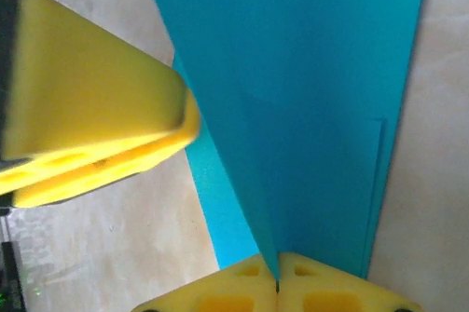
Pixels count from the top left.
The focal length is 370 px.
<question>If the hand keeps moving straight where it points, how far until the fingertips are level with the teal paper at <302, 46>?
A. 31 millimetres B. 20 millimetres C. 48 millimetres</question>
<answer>A</answer>
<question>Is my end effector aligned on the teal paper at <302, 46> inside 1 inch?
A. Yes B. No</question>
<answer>B</answer>
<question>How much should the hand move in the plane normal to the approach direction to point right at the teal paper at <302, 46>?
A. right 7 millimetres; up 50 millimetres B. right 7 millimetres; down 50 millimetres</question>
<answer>A</answer>
